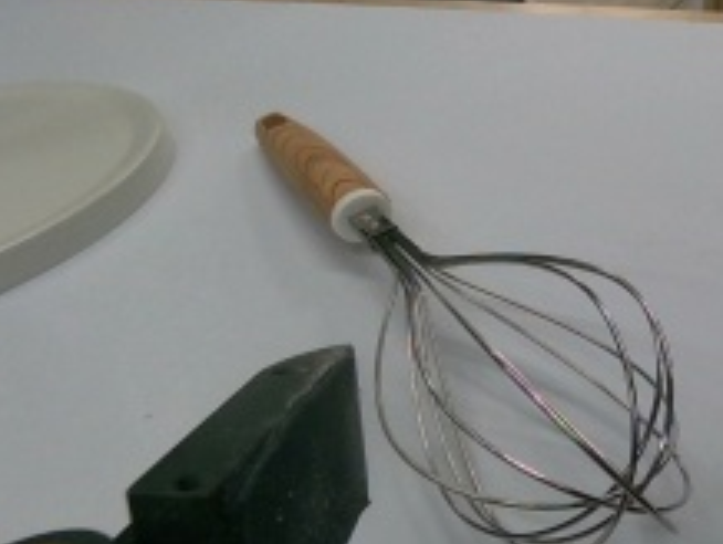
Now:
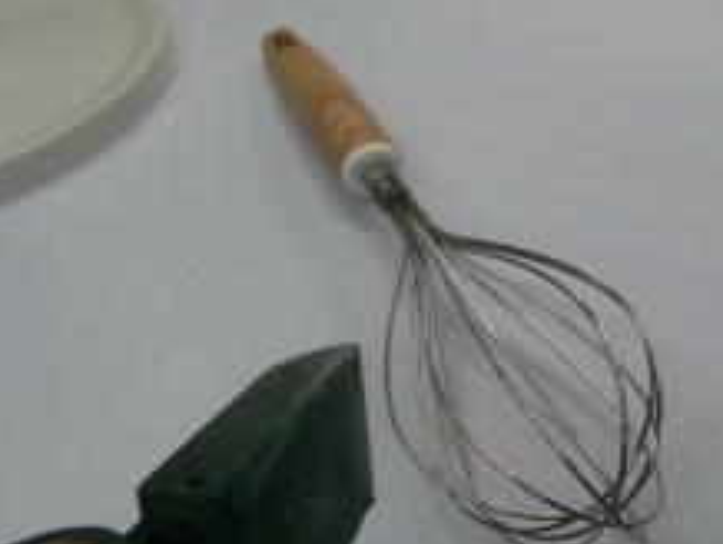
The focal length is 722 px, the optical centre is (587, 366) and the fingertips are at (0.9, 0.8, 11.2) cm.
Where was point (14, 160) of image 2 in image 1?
[12, 250]
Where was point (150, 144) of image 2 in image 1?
[147, 227]
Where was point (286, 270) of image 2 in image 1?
[279, 318]
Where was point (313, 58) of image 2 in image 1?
[300, 129]
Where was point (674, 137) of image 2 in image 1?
[665, 162]
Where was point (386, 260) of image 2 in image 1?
[379, 298]
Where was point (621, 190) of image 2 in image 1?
[615, 208]
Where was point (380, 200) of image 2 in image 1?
[371, 239]
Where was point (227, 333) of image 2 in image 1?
[218, 382]
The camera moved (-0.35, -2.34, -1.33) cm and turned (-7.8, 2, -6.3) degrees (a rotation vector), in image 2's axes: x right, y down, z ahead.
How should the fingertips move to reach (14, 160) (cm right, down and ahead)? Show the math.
Same point in image 1: (12, 250)
Lens distortion: small
Without the rotation = (12, 250) rotated by (7.8, -2, 6.3) degrees = (-31, 72)
Shift in y = 72 - 160 = -88 px
Pixels from centre = 72 - 366 = -294 px
Depth = (focal length · move down - pixels from centre · move ahead) / shift = (722 · (-2.34) - (-294) · (-1.33)) / (-88) = (-1689.48 - 391.02) / (-88) = -2080.5 / (-88) = 23.6 cm
Right of the camera ≈ -18.9 cm
Down from the camera ≈ -6.8 cm
Offset = (right, down, depth) - fingertips = (-18.9, -6.8, 23.6) - (0.9, 0.8, 11.2) = (-19.8, -7.6, 12.4) cm
Is that point where the fingertips would close? no
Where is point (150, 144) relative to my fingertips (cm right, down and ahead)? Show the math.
Same point in image 1: (147, 227)
Lens distortion: small
Without the rotation = (147, 227) rotated by (7.8, -2, 6.3) degrees = (117, 64)
Shift in y = 64 - 144 = -80 px
Pixels from centre = 64 - 366 = -302 px
Depth = (focal length · move down - pixels from centre · move ahead) / shift = (722 · (-2.34) - (-302) · (-1.33)) / (-80) = (-1689.48 - 401.66) / (-80) = -2091.14 / (-80) = 26.1 cm
Right of the camera = (x - centre x) · depth / focal length = (150 - 587) · 26.1 / 722 = -15.8 cm
Down from the camera = (y - centre y) · depth / focal length = (144 - 366) · 26.1 / 722 = -8.0 cm
Offset = (right, down, depth) - fingertips = (-15.8, -8.0, 26.1) - (0.9, 0.8, 11.2) = (-16.7, -8.8, 14.9) cm
Is that point where the fingertips would close? no
